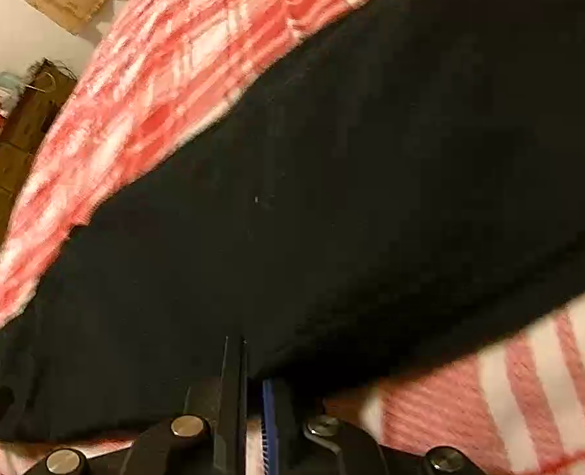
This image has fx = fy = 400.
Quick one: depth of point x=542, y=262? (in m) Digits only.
0.080
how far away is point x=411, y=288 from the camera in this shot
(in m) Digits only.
0.098
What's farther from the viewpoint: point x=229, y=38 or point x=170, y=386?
point x=229, y=38
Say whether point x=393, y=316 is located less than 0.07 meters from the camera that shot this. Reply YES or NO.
NO.
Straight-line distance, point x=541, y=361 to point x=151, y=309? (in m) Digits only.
0.160
